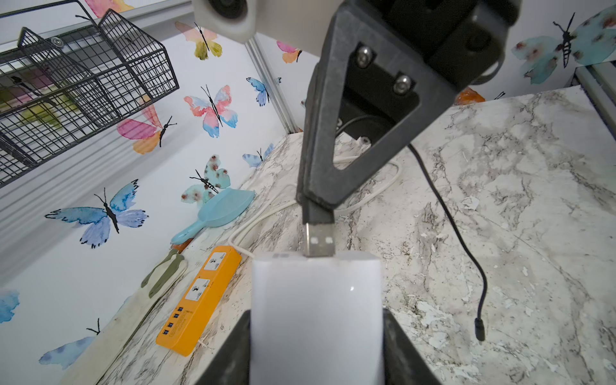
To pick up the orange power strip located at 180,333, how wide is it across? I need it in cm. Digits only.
5.2

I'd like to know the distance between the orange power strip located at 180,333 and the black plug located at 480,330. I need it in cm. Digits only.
36.4

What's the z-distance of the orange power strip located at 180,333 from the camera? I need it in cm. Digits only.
30.2

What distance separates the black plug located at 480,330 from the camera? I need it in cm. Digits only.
21.0

